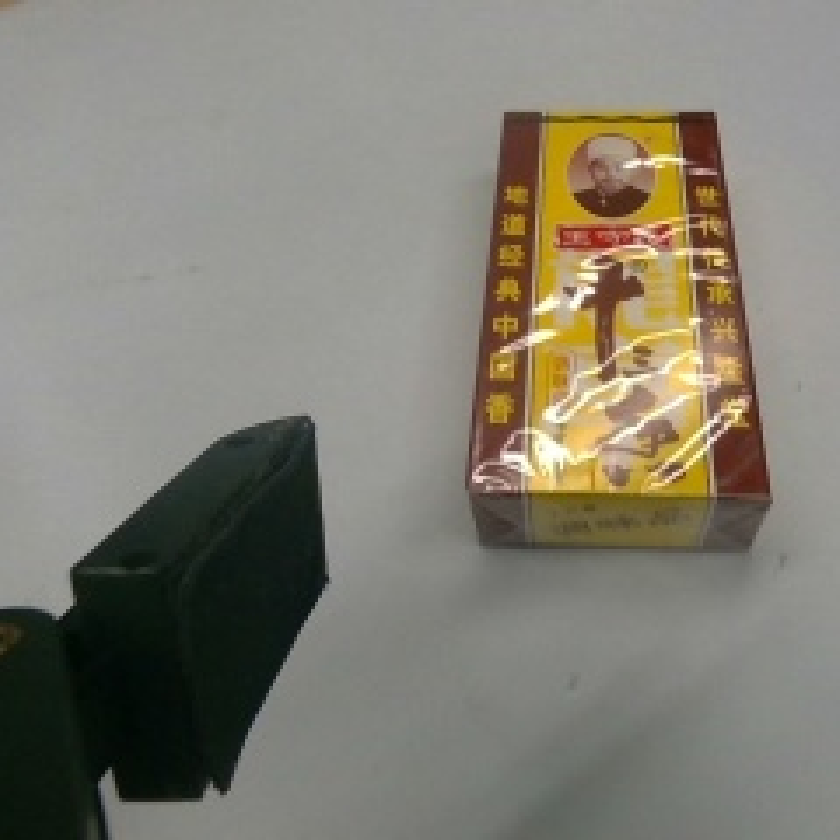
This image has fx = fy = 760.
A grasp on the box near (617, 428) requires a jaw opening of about 5.7 centimeters.
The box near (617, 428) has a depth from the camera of 15.0 centimeters.
